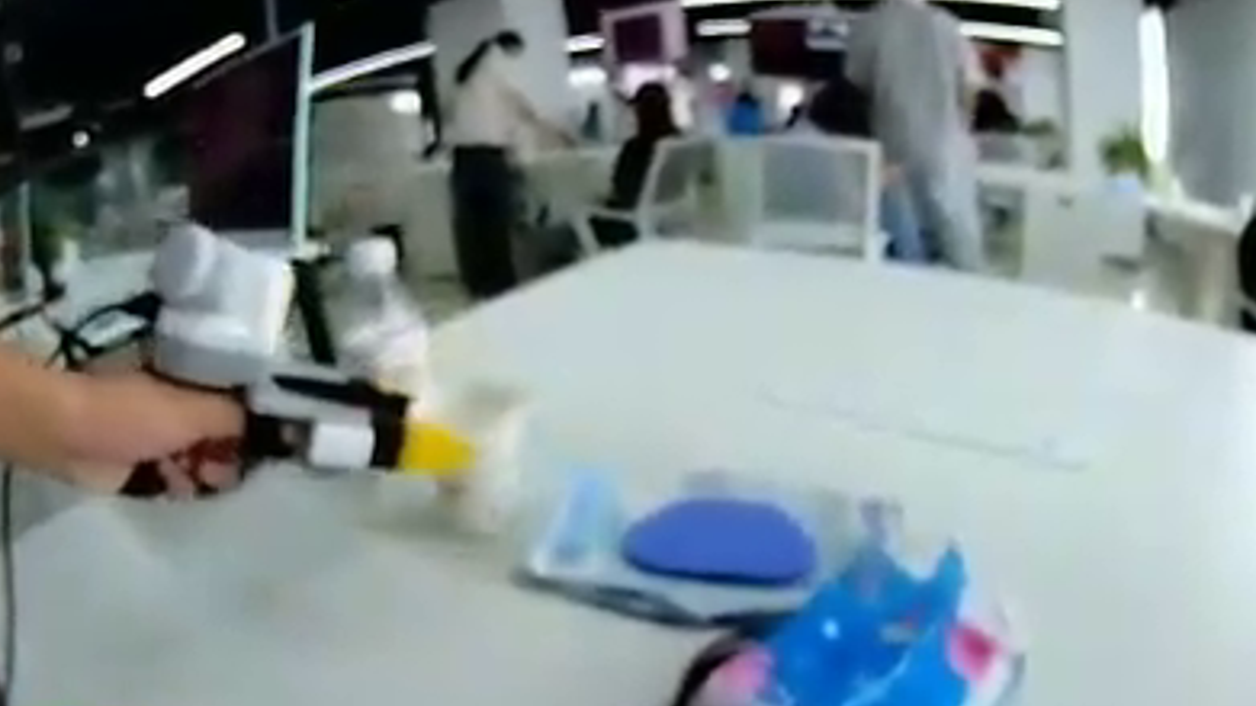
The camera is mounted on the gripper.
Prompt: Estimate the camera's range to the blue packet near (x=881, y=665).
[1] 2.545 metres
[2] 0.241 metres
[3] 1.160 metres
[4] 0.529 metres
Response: 2

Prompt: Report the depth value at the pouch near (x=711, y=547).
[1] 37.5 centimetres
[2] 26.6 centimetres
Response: 1

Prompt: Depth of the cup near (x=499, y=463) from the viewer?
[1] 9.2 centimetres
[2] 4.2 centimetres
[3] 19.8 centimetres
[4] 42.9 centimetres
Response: 4

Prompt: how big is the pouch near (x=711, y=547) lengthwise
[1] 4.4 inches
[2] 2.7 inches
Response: 1

